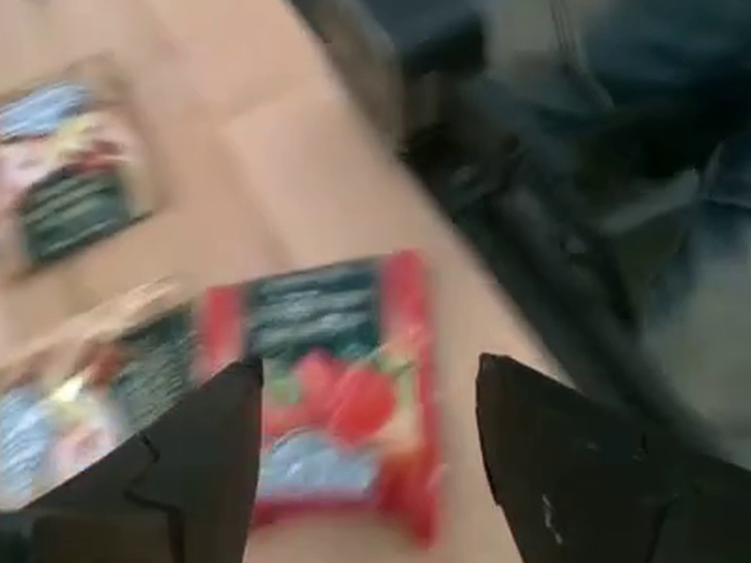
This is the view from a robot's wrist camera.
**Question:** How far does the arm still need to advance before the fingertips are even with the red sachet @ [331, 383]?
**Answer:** 46 mm forward.

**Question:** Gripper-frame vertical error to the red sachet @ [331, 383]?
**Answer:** 30 mm down.

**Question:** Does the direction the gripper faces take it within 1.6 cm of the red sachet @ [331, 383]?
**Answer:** No

